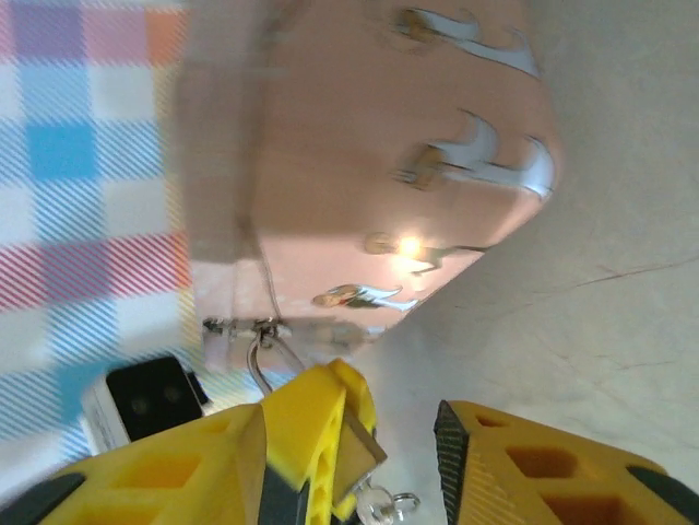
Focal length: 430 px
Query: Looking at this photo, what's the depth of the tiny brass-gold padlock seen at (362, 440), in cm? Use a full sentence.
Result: From the lens, the tiny brass-gold padlock seen at (362, 440) is about 15.6 cm away.
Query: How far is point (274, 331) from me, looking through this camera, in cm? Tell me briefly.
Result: Point (274, 331) lies at roughly 18.5 cm from the camera.
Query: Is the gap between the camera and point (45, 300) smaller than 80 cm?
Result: yes
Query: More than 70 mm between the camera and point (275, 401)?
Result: yes
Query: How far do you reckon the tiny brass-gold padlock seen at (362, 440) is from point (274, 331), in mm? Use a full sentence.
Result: A straight line from the tiny brass-gold padlock seen at (362, 440) to point (274, 331) would be 58 mm long.
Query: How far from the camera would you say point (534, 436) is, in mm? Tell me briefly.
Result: The camera is separated from point (534, 436) by 72 mm.
